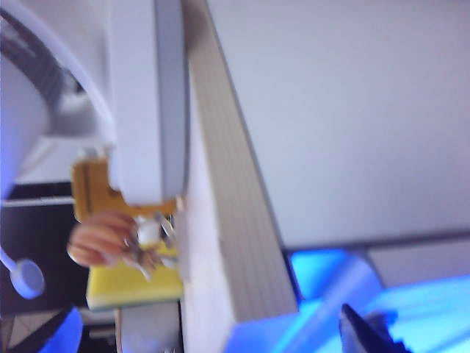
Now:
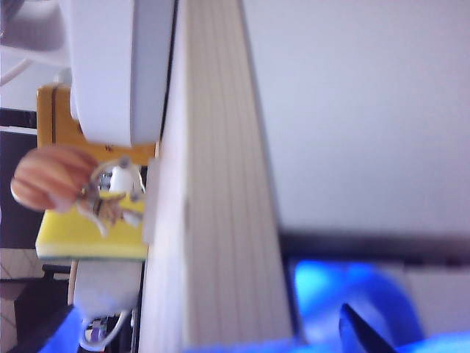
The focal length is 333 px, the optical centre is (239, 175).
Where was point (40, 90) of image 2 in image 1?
[73, 167]
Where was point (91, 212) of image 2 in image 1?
[135, 262]
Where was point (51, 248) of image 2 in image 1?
[101, 300]
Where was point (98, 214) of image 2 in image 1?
[140, 263]
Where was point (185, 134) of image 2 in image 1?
[210, 192]
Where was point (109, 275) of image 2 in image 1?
[150, 320]
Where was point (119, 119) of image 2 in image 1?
[151, 183]
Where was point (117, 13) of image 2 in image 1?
[145, 109]
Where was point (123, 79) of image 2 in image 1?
[152, 154]
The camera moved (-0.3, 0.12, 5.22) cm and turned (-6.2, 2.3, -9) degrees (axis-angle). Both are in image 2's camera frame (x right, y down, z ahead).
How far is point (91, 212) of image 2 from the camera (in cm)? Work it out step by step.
Match in image 1: (135, 262)
Lens distortion: small
Corrected for the turn = (135, 262) rotated by (6.2, -2.3, 9) degrees = (113, 207)
Disparity in x = 113 - 91 = 22 px
Pixels from centre = 113 - 239 = -126 px
Depth = (focal length × move right - pixels from centre × move ahead) / disparity = (333 × (-0.3) - (-126) × 5.22) / 22 = (-99.9 - (-657.72)) / 22 = 557.82 / 22 = 25.4 cm
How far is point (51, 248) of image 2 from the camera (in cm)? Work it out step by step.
Match in image 1: (101, 300)
Lens distortion: small
Corrected for the turn = (101, 300) rotated by (6.2, -2.3, 9) degrees = (75, 239)
Disparity in x = 75 - 51 = 24 px
Pixels from centre = 75 - 239 = -164 px
Depth = (focal length × move right - pixels from centre × move ahead) / disparity = (333 × (-0.3) - (-164) × 5.22) / 24 = (-99.9 - (-856.08)) / 24 = 756.18 / 24 = 31.5 cm
